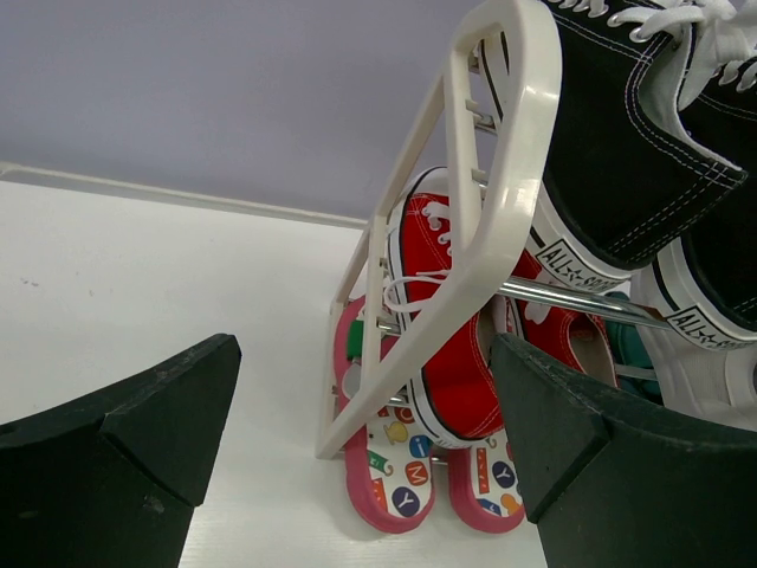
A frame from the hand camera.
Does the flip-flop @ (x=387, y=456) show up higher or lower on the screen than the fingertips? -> Lower.
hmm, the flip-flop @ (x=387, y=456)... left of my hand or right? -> Right.
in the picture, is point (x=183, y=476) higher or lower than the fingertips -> Lower.
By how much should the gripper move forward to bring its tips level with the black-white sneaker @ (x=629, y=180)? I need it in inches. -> 2.4 inches.
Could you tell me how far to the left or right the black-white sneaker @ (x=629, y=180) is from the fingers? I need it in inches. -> Right: 4.0 inches.
